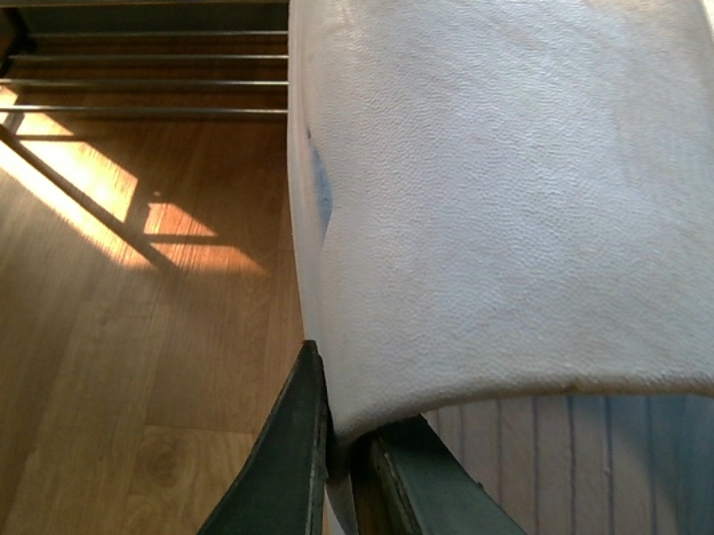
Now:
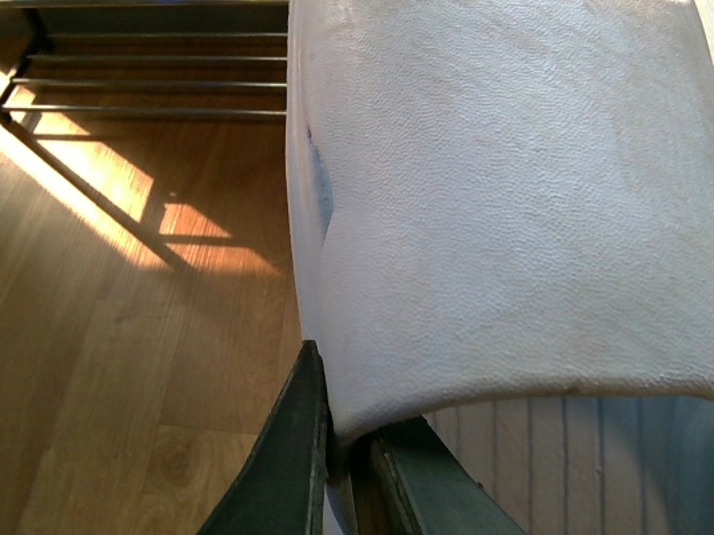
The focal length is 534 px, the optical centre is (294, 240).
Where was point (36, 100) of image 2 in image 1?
[19, 101]
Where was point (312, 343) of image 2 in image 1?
on the gripper
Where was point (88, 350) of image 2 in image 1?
[73, 351]
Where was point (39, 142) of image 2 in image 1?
[22, 142]
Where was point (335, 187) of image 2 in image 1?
moved
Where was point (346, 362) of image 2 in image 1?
on the gripper
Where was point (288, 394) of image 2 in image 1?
on the gripper
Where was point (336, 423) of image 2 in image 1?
on the gripper
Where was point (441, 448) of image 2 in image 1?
on the gripper
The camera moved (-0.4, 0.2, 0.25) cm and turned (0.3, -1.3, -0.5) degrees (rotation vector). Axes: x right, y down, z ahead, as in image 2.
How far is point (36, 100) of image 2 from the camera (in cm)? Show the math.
In image 1: (19, 101)
Lens distortion: small
Corrected for the turn = (19, 101) rotated by (-0.3, 1.3, 0.5) degrees = (36, 103)
Shift in y = 103 − 100 = 3 px, too small to triangulate
Estimated depth ≈ 83.7 cm
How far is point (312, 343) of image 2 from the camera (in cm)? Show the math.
In image 1: it moves with the camera, so can't triangulate
Estimated depth ≈ 8.2 cm
